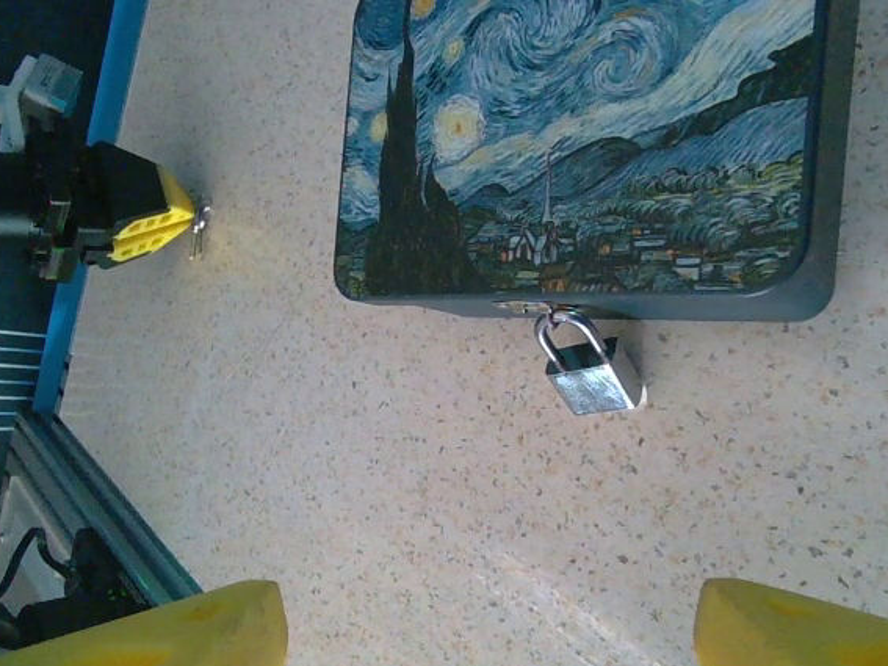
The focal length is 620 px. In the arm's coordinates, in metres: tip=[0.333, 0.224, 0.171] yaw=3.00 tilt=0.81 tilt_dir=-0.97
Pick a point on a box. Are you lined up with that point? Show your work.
Box: pixel (588, 141)
Going straight down, the gripper lands at: (741, 512)
Offset right in the picture ≈ -0.020 m
Offset up in the picture ≈ 0.115 m
Picture right, in the arm's axes = (cos(yaw), sin(yaw)) = (cos(3.00), sin(3.00)) = (-0.990, 0.141)
Picture up, in the arm's axes = (-sin(yaw), cos(yaw)) = (-0.141, -0.990)
Move = offset right × picture right + offset up × picture up = -0.020 × (-0.990, 0.141) + 0.115 × (-0.141, -0.990) = (0.004, -0.117) m
Goal = tip + move = (0.333, 0.224) + (0.004, -0.117) = (0.337, 0.107) m
Length of the move = √(0.004² + (-0.117)²) = 0.117 m
Lined up (within 0.02 m)? 0.117 ≥ 0.02, so no
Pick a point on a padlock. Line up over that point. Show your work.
Padlock: pixel (591, 378)
Going straight down, the gripper lands at: (741, 512)
Offset right in the picture ≈ -0.047 m
Offset up in the picture ≈ 0.051 m
Picture right, in the arm's axes = (cos(yaw), sin(yaw)) = (cos(3.00), sin(3.00)) = (-0.990, 0.141)
Picture up, in the arm's axes = (-sin(yaw), cos(yaw)) = (-0.141, -0.990)
Move = offset right × picture right + offset up × picture up = -0.047 × (-0.990, 0.141) + 0.051 × (-0.141, -0.990) = (0.039, -0.057) m
Goal = tip + move = (0.333, 0.224) + (0.039, -0.057) = (0.372, 0.167) m
Length of the move = √(0.039² + (-0.057)²) = 0.069 m
Lined up to begin with (within 0.02 m)? 0.069 ≥ 0.02, so no
